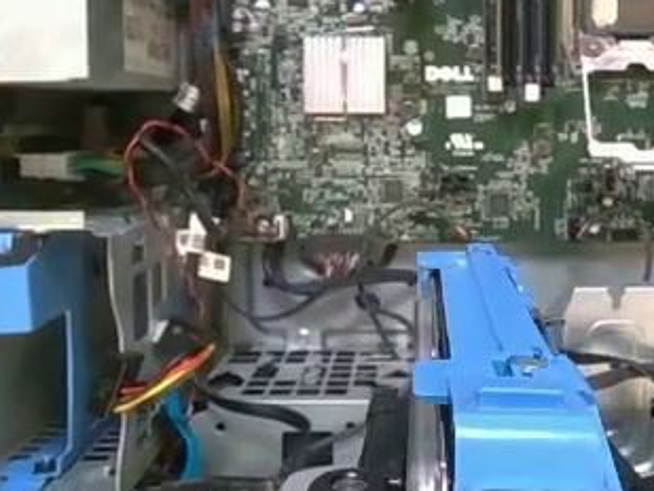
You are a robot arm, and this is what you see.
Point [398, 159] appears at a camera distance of 18.1 in.
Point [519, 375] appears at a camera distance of 4.7 in.
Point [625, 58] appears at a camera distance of 17.0 in.
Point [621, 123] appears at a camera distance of 17.5 in.
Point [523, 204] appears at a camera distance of 18.0 in.
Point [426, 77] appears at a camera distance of 17.7 in.
